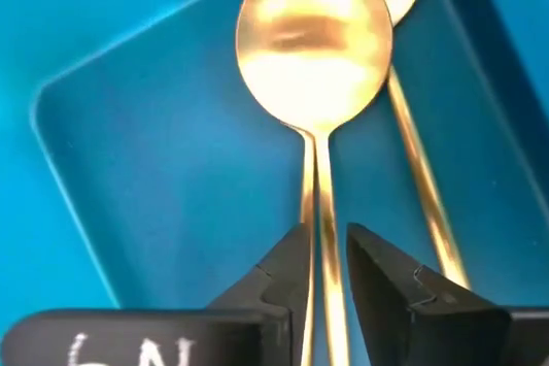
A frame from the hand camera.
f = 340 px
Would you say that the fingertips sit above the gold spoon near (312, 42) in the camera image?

no

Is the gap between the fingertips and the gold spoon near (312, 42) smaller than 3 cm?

no

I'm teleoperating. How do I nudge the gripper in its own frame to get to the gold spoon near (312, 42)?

0.7 cm to the left, 6.0 cm up and 2.6 cm forward

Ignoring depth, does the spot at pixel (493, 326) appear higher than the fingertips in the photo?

no

